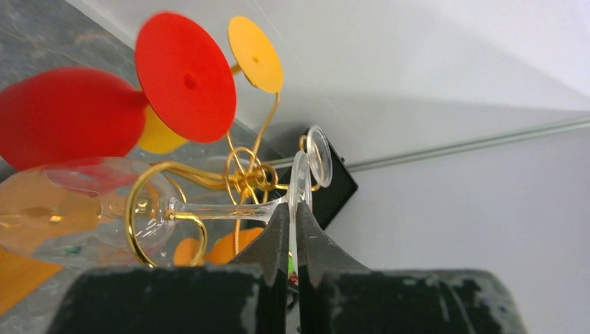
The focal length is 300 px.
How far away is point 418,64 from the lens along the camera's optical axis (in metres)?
0.646

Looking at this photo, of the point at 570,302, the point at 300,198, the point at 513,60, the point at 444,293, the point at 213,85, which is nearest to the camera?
the point at 444,293

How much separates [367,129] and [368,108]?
10.5 cm

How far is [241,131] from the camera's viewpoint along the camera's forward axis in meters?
0.806

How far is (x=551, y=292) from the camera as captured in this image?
29.36 inches

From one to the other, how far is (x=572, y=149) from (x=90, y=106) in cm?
109.2

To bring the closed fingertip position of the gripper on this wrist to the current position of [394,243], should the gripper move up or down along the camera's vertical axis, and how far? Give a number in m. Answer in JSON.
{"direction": "down", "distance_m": 0.222}

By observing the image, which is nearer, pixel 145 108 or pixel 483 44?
pixel 145 108

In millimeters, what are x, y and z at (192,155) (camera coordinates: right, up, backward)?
(-225, 26, -629)

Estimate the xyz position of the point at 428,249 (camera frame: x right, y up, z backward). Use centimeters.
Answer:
(39.1, -24.7, -91.1)

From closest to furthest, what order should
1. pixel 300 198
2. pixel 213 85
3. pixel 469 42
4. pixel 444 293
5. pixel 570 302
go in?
1. pixel 444 293
2. pixel 300 198
3. pixel 213 85
4. pixel 469 42
5. pixel 570 302

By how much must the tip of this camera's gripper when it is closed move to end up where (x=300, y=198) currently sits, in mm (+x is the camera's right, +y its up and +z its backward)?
(2, 3, -4)

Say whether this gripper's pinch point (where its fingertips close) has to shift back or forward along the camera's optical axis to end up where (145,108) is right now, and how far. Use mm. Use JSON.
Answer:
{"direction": "forward", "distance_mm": 59}

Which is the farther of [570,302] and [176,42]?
[570,302]

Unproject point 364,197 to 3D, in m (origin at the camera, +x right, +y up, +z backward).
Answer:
(0.230, -0.105, -1.064)

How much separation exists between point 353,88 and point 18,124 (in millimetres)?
628

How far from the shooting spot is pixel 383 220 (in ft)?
3.298

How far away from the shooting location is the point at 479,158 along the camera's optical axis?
931 millimetres

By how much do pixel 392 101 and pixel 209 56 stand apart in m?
0.650

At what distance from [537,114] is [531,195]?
0.732ft

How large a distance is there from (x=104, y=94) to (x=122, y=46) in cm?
41.4

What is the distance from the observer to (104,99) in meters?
0.197

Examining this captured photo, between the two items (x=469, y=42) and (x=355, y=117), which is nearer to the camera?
(x=469, y=42)

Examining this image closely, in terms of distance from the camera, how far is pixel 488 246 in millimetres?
840

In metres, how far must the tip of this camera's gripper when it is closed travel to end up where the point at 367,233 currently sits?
0.918

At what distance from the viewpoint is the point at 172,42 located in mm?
167

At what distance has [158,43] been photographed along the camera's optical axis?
158 millimetres
